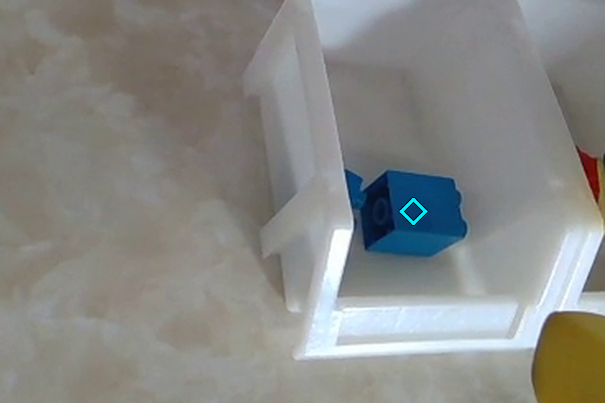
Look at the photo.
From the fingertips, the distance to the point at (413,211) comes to 24.0 centimetres.
